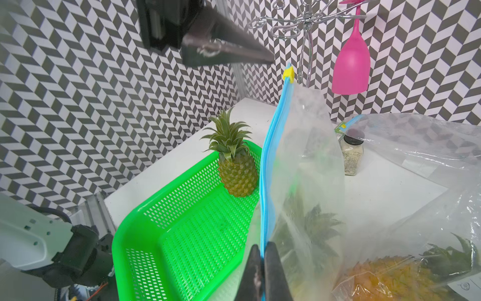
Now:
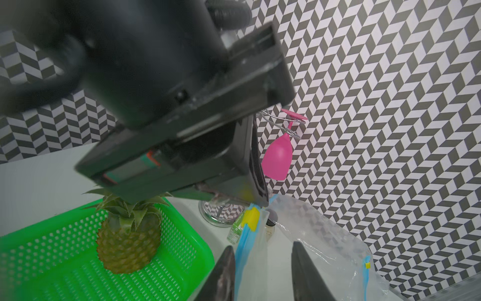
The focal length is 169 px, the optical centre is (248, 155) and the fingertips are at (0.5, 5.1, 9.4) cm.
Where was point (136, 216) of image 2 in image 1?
[231, 149]
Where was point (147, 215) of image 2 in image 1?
[239, 148]
